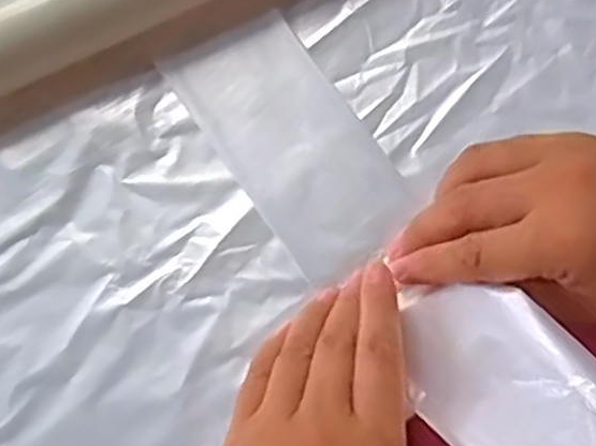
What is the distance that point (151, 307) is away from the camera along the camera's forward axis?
338 mm

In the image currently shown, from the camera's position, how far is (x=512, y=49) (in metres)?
0.355

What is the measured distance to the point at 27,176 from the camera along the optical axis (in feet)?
1.128

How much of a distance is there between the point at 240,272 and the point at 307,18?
0.407ft

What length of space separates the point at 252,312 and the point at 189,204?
56mm

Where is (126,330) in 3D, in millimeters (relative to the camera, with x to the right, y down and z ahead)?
(-75, 47, 337)

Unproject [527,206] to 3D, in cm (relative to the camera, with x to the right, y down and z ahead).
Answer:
(8.5, -0.7, 28.6)

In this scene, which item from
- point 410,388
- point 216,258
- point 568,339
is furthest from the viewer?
point 216,258

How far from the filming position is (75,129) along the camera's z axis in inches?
13.68

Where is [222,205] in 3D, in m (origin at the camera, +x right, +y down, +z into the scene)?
(-0.034, -0.008, 0.345)

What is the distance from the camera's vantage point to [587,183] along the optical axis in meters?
0.280

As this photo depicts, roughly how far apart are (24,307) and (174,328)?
0.221 feet

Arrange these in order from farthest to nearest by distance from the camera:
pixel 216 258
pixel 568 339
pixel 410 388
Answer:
pixel 216 258, pixel 410 388, pixel 568 339

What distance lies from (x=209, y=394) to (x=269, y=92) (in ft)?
0.447

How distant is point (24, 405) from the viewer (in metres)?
0.330

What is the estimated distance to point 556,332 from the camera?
10.79 inches

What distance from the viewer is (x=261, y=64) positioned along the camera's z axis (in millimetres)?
351

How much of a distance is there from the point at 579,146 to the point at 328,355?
125mm

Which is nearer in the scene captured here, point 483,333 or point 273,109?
point 483,333

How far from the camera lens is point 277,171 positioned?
34.6 centimetres

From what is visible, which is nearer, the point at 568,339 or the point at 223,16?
the point at 568,339

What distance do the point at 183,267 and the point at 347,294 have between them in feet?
0.251

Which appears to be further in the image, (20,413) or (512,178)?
(20,413)
